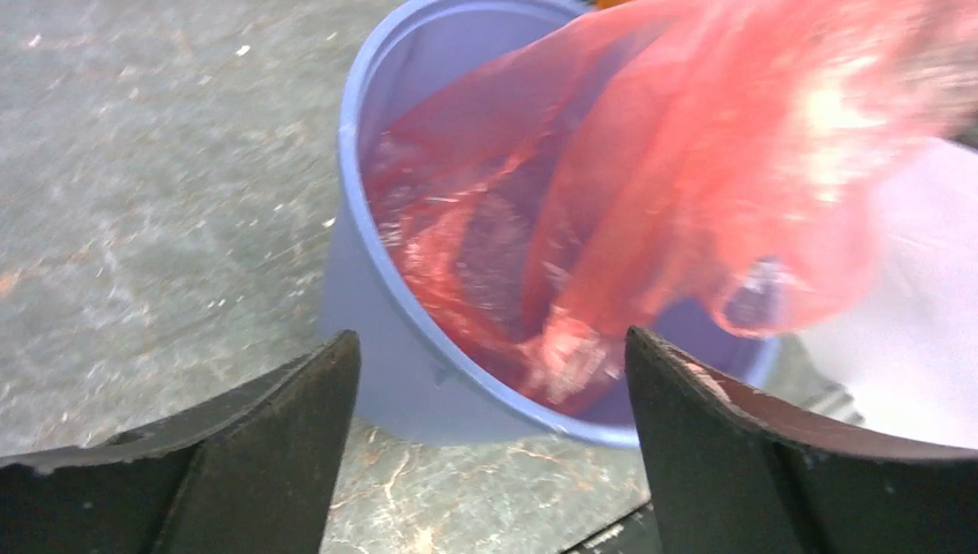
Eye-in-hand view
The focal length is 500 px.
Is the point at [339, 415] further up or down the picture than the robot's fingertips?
In the picture, the point at [339, 415] appears further down.
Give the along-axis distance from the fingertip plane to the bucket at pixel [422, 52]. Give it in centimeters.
The bucket at pixel [422, 52] is 17.4 cm ahead.
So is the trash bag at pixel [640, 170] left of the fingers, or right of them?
Going by the photo, right.
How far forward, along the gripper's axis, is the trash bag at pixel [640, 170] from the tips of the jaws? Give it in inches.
Something like 2.5 in.
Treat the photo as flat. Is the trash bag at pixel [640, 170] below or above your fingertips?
The trash bag at pixel [640, 170] appears above the fingertips in the photo.
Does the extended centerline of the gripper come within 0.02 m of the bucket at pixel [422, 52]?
No.
